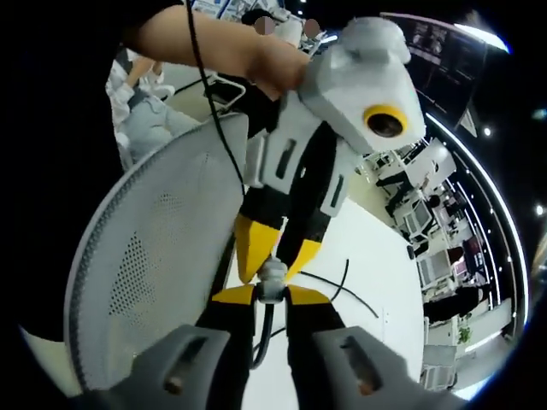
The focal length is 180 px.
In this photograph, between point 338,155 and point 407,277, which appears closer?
point 338,155

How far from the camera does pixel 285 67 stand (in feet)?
0.385

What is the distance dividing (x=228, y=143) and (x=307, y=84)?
0.539 feet

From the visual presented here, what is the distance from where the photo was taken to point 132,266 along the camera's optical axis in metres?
0.109

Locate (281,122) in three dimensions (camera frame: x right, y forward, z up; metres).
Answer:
(0.005, 0.101, 0.051)

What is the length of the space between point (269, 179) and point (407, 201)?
4.217 metres

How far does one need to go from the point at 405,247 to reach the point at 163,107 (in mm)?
1507

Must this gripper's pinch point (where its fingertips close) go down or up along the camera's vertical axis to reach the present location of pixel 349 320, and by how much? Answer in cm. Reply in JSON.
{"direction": "down", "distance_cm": 25.9}

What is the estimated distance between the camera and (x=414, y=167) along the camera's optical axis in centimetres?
287.5

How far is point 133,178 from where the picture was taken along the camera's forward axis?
102 millimetres

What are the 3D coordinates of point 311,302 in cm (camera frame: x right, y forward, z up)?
(2.1, 8.4, -5.1)

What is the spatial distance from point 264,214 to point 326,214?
5.4 cm

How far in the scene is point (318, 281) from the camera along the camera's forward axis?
1.384 feet

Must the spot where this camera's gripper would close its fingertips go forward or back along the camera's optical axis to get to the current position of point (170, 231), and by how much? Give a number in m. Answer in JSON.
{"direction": "forward", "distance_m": 0.035}

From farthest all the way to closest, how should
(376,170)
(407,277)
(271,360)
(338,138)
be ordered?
(376,170), (407,277), (271,360), (338,138)

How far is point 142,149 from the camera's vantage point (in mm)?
473

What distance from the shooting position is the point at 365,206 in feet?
9.174

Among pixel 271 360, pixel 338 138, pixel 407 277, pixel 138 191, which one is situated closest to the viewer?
pixel 138 191

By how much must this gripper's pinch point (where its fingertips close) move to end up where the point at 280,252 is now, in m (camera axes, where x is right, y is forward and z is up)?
(0.002, 0.015, 0.025)

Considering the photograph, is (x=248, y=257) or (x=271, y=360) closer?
(x=248, y=257)

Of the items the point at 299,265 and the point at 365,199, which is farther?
the point at 365,199

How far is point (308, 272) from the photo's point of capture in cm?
42.2

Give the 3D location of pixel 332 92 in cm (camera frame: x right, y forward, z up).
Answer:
(3.2, 8.1, 6.2)

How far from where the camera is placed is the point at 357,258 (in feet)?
1.832

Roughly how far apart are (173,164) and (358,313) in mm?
575

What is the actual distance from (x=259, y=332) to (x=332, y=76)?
378mm

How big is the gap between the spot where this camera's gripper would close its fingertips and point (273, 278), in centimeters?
1.7
